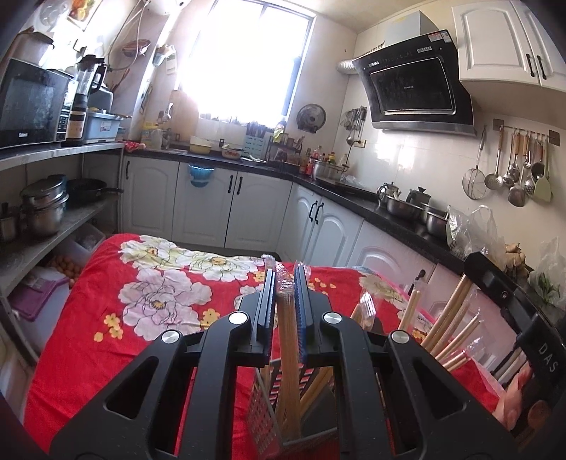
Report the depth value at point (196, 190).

4.6 ft

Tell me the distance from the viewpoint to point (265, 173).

4.9 ft

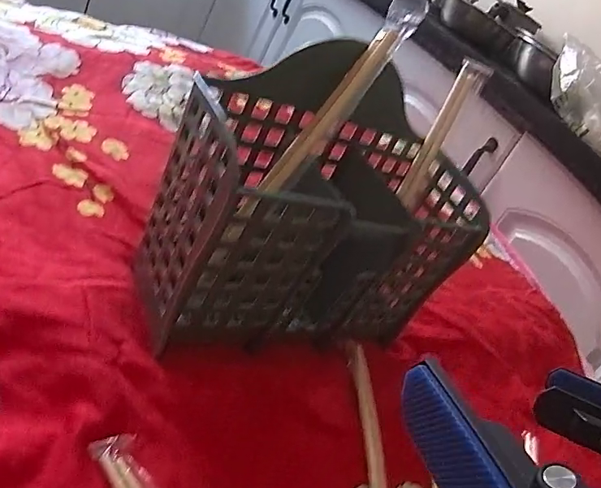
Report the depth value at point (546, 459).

1.1 ft

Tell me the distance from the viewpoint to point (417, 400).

0.4 ft

